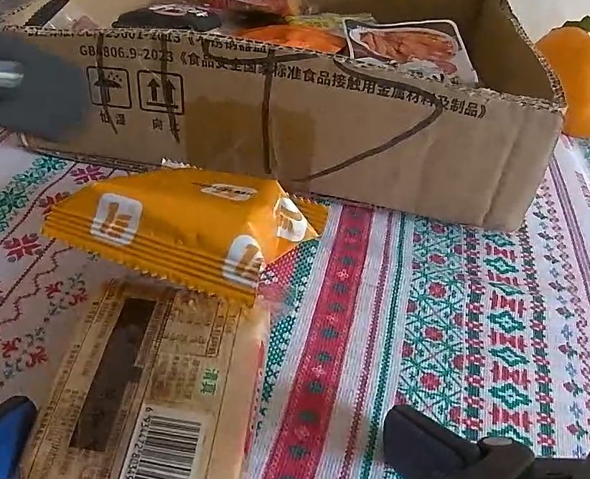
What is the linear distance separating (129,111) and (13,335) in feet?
0.352

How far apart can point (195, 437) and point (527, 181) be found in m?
0.161

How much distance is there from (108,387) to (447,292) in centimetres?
13.1

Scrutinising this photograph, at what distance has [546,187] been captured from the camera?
284 millimetres

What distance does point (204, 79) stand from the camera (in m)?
0.201

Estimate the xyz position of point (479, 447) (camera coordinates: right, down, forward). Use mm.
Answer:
(37, 39, 93)

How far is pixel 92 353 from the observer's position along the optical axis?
0.448 ft

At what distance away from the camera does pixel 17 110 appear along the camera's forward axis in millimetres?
88

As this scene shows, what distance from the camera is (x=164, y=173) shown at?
0.563ft

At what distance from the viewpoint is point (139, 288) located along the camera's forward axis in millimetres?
158

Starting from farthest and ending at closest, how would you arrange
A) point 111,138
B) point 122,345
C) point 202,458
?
point 111,138, point 122,345, point 202,458

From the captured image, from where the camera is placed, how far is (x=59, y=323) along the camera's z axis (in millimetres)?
167

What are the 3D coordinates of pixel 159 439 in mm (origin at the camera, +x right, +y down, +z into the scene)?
(-32, 49, 120)

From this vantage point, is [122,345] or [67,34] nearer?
[122,345]

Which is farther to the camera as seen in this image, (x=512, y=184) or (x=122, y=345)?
(x=512, y=184)

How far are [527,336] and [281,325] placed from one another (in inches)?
3.82

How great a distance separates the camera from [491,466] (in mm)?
80

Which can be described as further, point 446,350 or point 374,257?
point 374,257

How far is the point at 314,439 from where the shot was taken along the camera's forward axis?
148 millimetres

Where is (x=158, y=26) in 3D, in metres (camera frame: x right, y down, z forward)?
(-0.079, -0.132, 0.301)

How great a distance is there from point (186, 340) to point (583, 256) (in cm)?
20.0

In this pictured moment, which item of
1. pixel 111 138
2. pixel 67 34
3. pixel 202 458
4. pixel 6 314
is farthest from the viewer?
pixel 111 138

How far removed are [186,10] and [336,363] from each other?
10.08 inches
